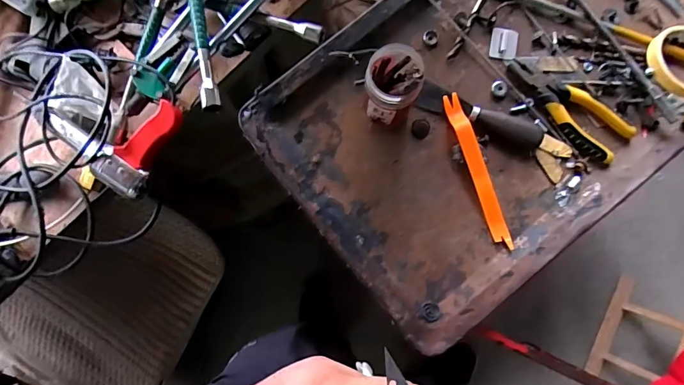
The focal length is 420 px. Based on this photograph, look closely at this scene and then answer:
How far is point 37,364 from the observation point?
98.1 centimetres

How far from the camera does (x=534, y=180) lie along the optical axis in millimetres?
527

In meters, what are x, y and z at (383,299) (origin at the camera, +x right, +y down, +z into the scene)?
(0.048, 0.125, 0.488)

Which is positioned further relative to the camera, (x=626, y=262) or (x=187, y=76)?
(x=626, y=262)

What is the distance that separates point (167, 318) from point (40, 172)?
0.49m

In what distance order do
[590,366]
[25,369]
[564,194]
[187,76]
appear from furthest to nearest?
[590,366], [25,369], [187,76], [564,194]

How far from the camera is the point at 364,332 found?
1.17 m

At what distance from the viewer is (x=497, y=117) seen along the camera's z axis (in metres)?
0.52

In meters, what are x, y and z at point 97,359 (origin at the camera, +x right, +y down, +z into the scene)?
(-0.587, 0.400, 1.006)

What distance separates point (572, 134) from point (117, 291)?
997mm

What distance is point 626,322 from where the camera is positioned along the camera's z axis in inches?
48.19

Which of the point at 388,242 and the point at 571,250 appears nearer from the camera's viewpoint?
the point at 388,242

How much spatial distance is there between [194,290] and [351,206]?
24.05 inches

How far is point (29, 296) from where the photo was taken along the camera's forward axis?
39.81 inches

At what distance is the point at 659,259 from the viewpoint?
120.1 cm

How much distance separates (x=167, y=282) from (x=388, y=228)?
674 millimetres

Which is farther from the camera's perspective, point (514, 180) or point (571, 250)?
point (571, 250)

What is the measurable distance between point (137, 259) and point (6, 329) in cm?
35.8

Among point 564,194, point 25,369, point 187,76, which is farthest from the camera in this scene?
point 25,369

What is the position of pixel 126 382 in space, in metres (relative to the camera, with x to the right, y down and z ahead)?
(-0.521, 0.459, 1.017)

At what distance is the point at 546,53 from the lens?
0.55 meters

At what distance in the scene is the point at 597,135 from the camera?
0.53 metres

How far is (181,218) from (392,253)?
1.961ft
